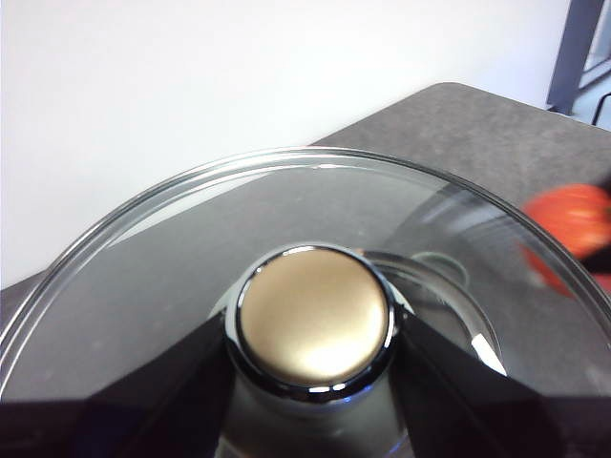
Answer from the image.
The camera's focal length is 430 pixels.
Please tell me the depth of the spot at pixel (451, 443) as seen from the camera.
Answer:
8.5 cm
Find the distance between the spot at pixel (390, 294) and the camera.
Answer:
11.1 cm
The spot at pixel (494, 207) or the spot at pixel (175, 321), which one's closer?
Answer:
the spot at pixel (494, 207)
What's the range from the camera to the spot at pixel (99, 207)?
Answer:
70.3 cm
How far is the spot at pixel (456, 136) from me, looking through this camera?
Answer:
87.1 cm
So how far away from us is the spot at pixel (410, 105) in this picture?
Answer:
99.2 cm
